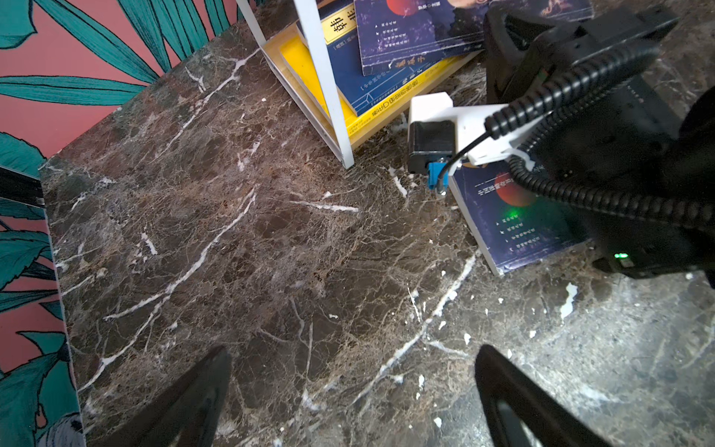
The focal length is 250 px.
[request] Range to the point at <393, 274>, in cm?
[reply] 25.6 centimetres
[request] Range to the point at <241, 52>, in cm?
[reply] 39.6 centimetres
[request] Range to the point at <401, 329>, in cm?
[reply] 24.0 centimetres
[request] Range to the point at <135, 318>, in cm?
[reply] 29.4 centimetres
